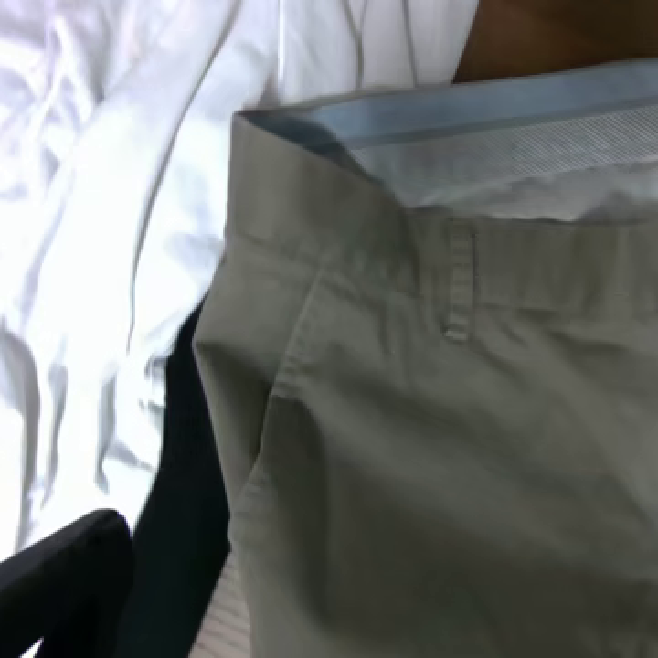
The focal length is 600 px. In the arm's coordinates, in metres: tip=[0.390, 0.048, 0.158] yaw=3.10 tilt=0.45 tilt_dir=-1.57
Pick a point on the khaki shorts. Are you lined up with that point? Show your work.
Khaki shorts: pixel (498, 382)
Going straight down, the gripper lands at: (403, 411)
Offset right in the image ≈ 0.040 m
Offset up in the image ≈ 0.011 m
Image right, in the arm's axes = (cos(yaw), sin(yaw)) = (cos(3.10), sin(3.10)) = (-0.999, 0.042)
Image up, in the arm's axes = (-sin(yaw), cos(yaw)) = (-0.042, -0.999)
Move = offset right × image right + offset up × image up = 0.040 × (-0.999, 0.042) + 0.011 × (-0.042, -0.999) = (-0.040, -0.009) m
Target = tip + move = (0.390, 0.048) + (-0.040, -0.009) = (0.350, 0.039) m
Distance to move = √((-0.040)² + (-0.009)²) = 0.041 m
Lined up (within 0.02 m)? 0.041 ≥ 0.02, so no
